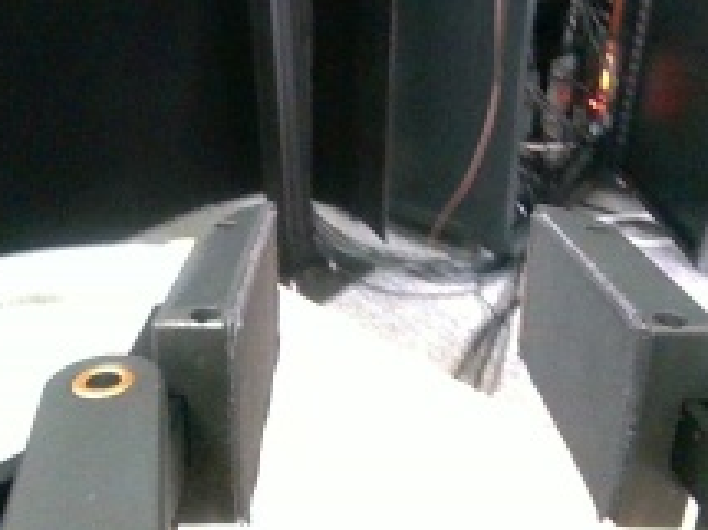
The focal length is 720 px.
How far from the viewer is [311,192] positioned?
6.143ft

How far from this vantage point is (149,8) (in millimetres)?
1412

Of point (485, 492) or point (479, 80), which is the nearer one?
point (485, 492)

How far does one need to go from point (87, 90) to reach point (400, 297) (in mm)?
848

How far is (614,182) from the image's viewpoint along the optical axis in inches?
84.86

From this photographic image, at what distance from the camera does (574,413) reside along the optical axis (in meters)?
0.088

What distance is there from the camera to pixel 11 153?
131.2cm

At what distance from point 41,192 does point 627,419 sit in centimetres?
147.5

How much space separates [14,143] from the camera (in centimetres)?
130.8

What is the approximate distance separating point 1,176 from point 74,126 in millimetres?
169

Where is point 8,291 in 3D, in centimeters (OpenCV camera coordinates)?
(-12.2, 0.9, 24.8)

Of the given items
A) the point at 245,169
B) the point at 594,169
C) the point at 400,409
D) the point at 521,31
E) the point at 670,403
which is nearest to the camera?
the point at 670,403

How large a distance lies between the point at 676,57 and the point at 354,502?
1589mm

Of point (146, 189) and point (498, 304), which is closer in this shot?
point (146, 189)

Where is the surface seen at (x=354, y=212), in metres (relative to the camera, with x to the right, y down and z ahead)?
(-0.001, -0.137, 1.853)

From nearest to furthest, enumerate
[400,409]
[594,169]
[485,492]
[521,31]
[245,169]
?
[485,492]
[400,409]
[521,31]
[245,169]
[594,169]

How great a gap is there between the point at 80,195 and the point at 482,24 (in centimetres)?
93.2

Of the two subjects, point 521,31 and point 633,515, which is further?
point 521,31

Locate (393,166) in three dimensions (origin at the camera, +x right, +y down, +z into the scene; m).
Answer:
(0.101, -0.257, 1.851)

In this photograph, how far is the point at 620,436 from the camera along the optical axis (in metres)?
0.078

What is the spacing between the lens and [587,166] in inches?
81.84

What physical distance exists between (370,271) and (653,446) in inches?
69.54

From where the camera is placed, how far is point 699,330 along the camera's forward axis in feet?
0.238
